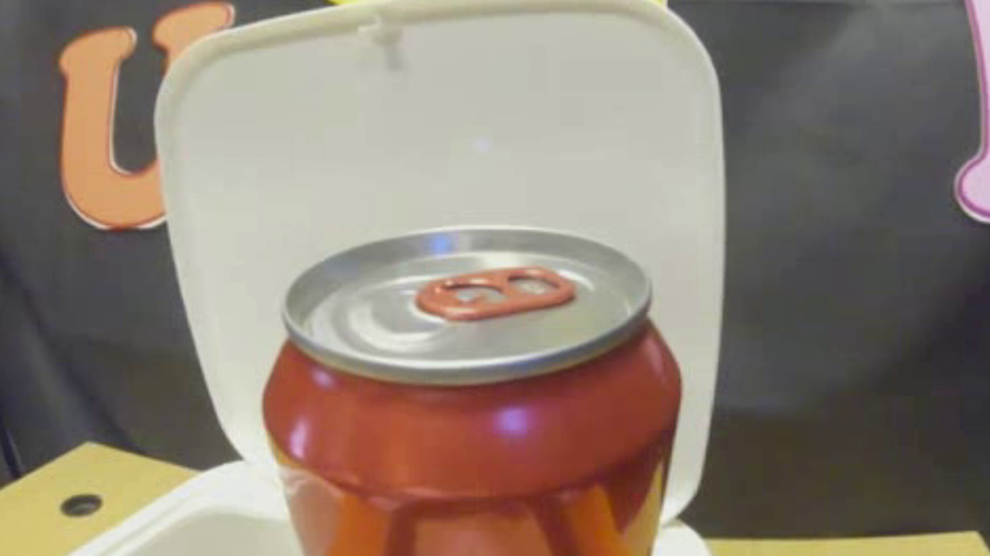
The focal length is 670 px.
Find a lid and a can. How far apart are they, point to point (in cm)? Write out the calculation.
Lid: at (441, 306), depth ≈ 9.2 cm
Can: at (468, 411), depth ≈ 8.0 cm
Gap across the image ≈ 1.5 cm
Depth gap = 9.2 - 8.0 = 1.2 cm
Distance = √(gap across the image² + depth gap²) = √(1.5² + 1.2²) = 1.9 cm
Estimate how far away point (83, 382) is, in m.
0.841
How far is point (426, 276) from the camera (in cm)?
10.2
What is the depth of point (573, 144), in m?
0.179
